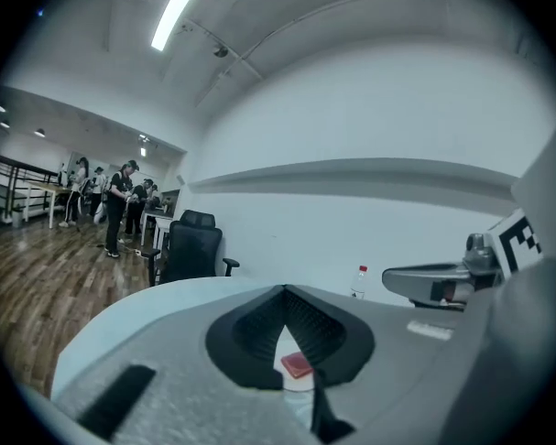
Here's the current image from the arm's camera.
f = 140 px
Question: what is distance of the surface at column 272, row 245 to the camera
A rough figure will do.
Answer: roughly 0.89 m

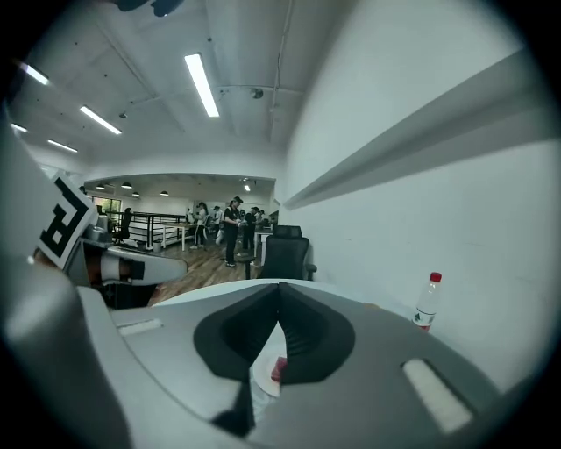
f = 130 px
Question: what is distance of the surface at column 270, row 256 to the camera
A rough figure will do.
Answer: roughly 1.32 m

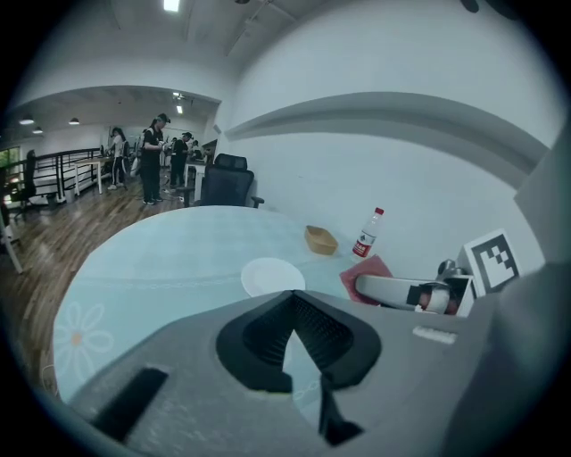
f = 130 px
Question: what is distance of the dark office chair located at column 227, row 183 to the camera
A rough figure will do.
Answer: roughly 1.16 m

